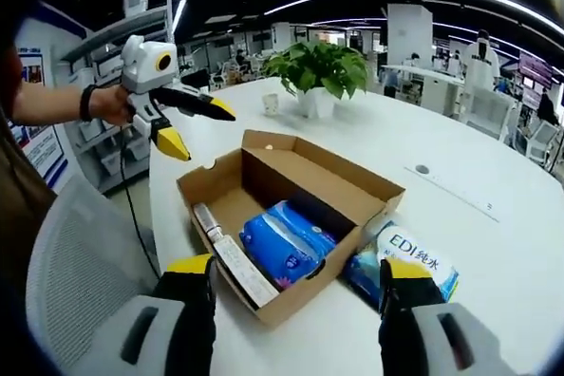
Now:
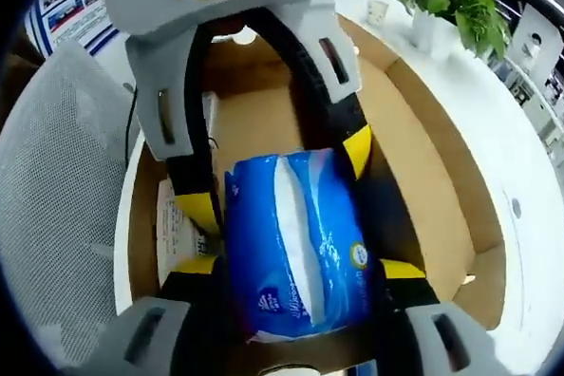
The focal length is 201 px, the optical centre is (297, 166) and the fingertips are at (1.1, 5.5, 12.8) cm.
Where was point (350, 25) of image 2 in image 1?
[259, 134]
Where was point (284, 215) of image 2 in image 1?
[278, 231]
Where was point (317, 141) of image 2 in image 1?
[272, 204]
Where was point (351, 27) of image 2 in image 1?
[261, 135]
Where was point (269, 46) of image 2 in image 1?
[223, 165]
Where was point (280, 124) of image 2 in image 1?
[248, 205]
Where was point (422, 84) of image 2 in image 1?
[316, 146]
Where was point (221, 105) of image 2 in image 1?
[210, 208]
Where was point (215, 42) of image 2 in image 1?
[189, 172]
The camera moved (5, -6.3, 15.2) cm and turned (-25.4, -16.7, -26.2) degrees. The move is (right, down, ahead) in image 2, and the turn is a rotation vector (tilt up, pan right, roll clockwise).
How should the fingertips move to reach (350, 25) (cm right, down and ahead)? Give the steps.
In image 1: (259, 134)
Lens distortion: too large to triangulate
Depth by eye ≈ 20.2 cm
Right of the camera ≈ 6.8 cm
Down from the camera ≈ -17.9 cm
Offset = (right, down, depth) - fingertips = (6.8, -17.9, 20.2) - (1.1, 5.5, 12.8) = (5.7, -23.4, 7.4) cm
Would the fingertips close on that exact spot? no
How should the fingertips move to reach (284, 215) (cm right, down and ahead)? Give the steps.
In image 1: (278, 231)
Lens distortion: small
With the camera's turn undone = (278, 231) rotated by (25.4, 16.7, 26.2) degrees = (330, 141)
Parallax in y = 141 - 215 = -74 px
Pixels from centre = 141 - 166 = -25 px
Depth = (focal length · move down - pixels from centre · move ahead) / parallax = (201 · (-6.3) - (-25) · 15.2) / (-74) = (-1266.3 - (-380)) / (-74) = -886.3 / (-74) = 12.0 cm
Right of the camera = (x - centre x) · depth / focal length = (284 - 297) · 12.0 / 201 = -0.8 cm
Down from the camera = (y - centre y) · depth / focal length = (215 - 166) · 12.0 / 201 = 2.9 cm
Offset = (right, down, depth) - fingertips = (-0.8, 2.9, 12.0) - (1.1, 5.5, 12.8) = (-1.9, -2.6, -0.8) cm
Would the fingertips close on that exact spot? no
